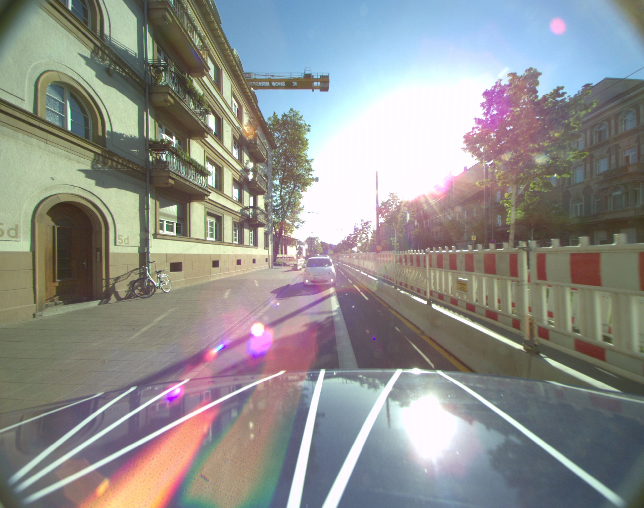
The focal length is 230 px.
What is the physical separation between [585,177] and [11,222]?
4218cm

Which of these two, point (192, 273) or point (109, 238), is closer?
point (109, 238)

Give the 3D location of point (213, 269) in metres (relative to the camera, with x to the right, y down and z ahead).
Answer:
(-6.62, 0.80, 13.61)

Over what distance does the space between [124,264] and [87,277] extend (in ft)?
3.22

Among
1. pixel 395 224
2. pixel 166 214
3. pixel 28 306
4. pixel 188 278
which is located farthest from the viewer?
pixel 395 224

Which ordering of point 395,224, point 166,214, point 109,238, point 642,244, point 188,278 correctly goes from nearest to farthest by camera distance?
1. point 109,238
2. point 166,214
3. point 188,278
4. point 395,224
5. point 642,244

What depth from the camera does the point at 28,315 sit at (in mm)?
5126

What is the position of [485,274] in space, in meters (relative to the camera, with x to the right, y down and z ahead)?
(1.98, 0.22, 2.75)

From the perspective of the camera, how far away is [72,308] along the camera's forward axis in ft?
20.6

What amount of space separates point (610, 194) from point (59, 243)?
3944 cm

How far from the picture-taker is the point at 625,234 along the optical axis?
22.2m

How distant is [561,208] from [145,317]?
41228 mm

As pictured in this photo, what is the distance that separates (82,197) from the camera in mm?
6297

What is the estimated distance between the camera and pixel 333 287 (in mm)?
12148

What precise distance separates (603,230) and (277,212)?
37.0 meters

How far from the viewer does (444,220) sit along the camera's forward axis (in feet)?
184

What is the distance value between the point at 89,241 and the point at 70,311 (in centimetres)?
203

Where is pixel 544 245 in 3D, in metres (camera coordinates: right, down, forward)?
(25.11, -1.26, 25.60)

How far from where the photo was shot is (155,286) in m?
8.68

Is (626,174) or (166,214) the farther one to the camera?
(626,174)

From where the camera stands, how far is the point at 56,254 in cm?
599

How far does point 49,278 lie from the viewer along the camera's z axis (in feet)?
19.0

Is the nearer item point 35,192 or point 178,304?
point 35,192
